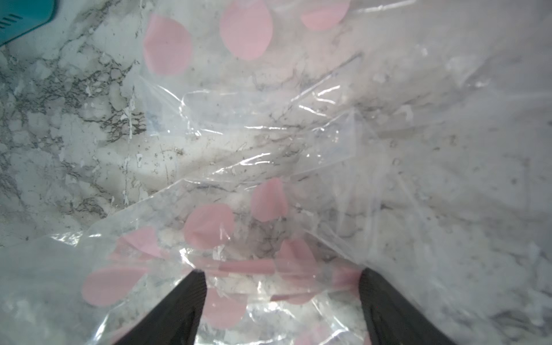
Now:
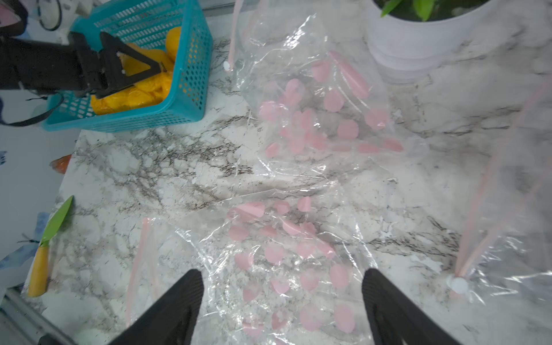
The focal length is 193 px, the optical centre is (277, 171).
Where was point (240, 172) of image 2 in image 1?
[137, 130]
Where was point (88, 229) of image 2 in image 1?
out of view
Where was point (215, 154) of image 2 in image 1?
[88, 94]
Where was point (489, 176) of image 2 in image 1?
out of view
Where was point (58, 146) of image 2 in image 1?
out of view
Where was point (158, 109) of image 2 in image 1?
out of view
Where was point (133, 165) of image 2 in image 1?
out of view
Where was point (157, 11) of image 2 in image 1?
out of view
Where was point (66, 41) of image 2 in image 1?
out of view
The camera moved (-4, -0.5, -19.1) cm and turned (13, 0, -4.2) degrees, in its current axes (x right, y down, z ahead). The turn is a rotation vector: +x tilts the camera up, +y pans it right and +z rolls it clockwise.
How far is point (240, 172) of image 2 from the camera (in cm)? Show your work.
In image 1: (137, 130)
Lens distortion: small
With the camera's turn undone = (137, 130) rotated by (-13, 0, 4.2) degrees = (143, 165)
Disparity in x = 143 − 240 = -97 px
Pixels from centre = 143 − 277 = -134 px
Depth = (focal length × move right − pixels from centre × move ahead) ÷ disparity = (193 × (-4) − (-134) × (-19.1)) ÷ (-97) = (-772 − 2559.4) ÷ (-97) = -3331.4 ÷ (-97) = 34.3 cm
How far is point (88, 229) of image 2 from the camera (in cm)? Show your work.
In image 1: out of view, so can't triangulate
Estimated depth ≈ 43.3 cm
